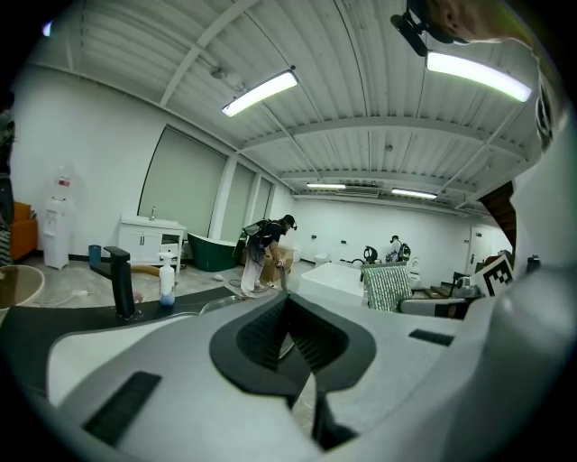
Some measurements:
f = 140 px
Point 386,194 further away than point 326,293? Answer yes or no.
Yes
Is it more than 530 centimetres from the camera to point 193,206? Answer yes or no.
No
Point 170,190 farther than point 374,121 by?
66 centimetres
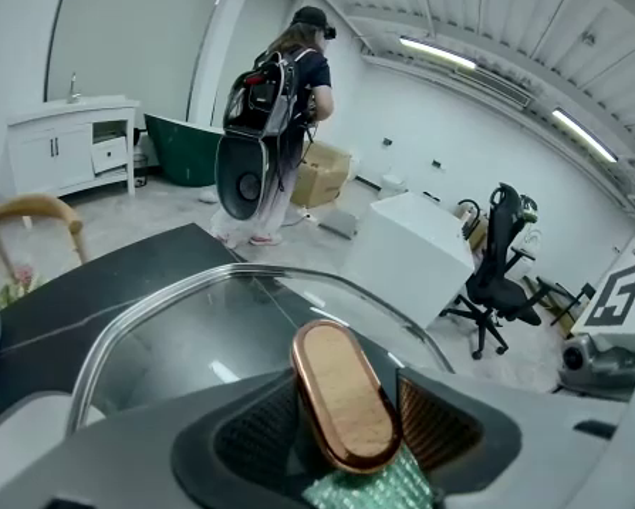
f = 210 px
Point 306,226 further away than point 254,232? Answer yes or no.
Yes
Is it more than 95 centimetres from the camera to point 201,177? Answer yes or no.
Yes
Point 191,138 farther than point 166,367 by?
160 centimetres
